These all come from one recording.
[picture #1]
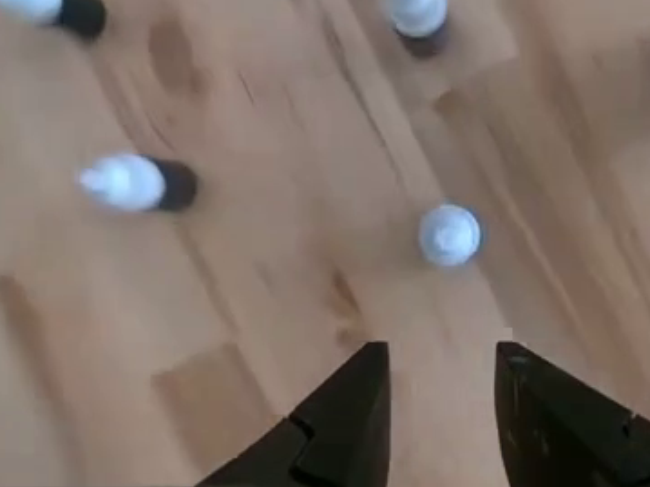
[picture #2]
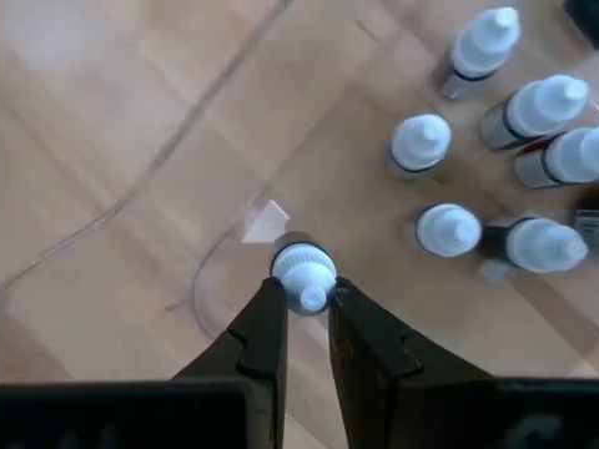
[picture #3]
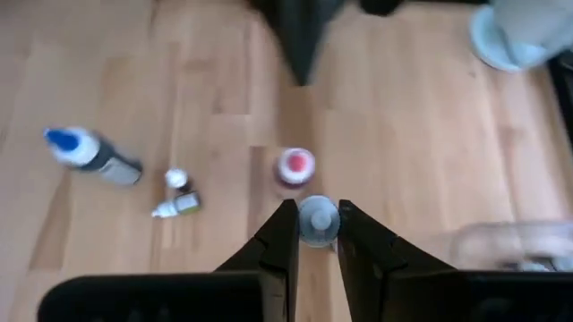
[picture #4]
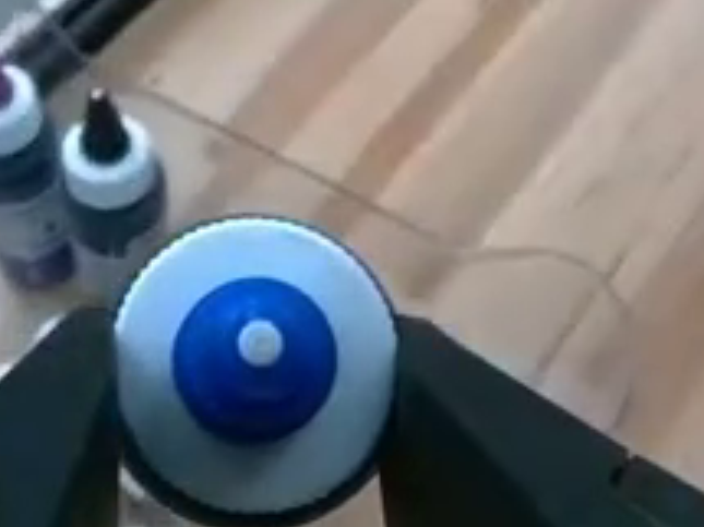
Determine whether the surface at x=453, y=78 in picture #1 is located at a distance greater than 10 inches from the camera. nope
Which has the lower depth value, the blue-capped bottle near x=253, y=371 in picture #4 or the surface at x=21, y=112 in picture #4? blue-capped bottle near x=253, y=371 in picture #4
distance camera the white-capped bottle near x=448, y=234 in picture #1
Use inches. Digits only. 6.2
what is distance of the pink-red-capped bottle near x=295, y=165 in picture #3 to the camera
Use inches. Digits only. 9.1
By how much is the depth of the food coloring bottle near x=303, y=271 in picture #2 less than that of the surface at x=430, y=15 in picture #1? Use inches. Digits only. 2.4
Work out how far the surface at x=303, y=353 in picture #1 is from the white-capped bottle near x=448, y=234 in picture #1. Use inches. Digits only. 3.2
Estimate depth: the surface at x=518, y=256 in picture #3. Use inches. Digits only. 12.7
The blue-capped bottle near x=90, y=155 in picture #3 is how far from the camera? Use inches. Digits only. 9.2
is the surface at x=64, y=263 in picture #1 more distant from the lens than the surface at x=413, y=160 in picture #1 yep
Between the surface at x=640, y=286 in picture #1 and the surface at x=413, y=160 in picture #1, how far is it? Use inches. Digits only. 3.4
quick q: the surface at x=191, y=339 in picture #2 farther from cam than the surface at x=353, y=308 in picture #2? yep
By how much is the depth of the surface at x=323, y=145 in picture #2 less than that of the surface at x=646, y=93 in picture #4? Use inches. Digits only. 11.7
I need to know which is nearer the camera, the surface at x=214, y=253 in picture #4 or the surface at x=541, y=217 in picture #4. surface at x=214, y=253 in picture #4
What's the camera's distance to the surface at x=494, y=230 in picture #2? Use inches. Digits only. 6.4
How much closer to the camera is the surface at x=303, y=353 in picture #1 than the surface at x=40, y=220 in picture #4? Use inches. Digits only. 5.7
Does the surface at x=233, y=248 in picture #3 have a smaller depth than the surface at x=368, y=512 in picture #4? yep
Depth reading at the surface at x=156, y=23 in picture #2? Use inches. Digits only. 7.3
